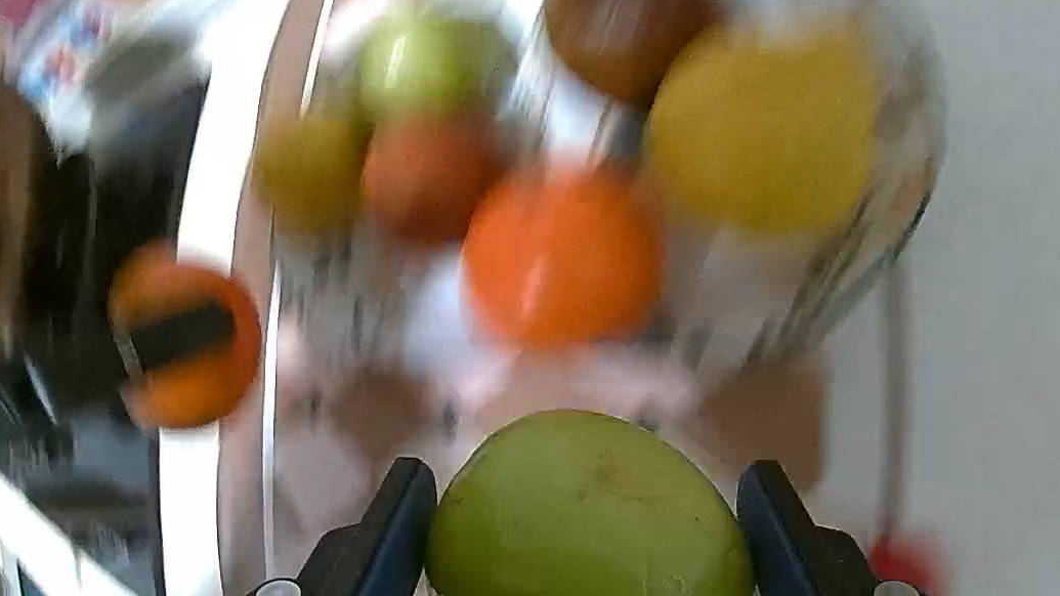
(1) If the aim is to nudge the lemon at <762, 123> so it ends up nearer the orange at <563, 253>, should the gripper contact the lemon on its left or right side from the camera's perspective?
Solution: right
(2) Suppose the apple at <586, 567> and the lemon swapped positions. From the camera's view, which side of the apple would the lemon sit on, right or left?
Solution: left
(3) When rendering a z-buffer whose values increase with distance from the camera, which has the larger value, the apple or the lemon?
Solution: the lemon
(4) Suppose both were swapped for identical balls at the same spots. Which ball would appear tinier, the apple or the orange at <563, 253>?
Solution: the orange
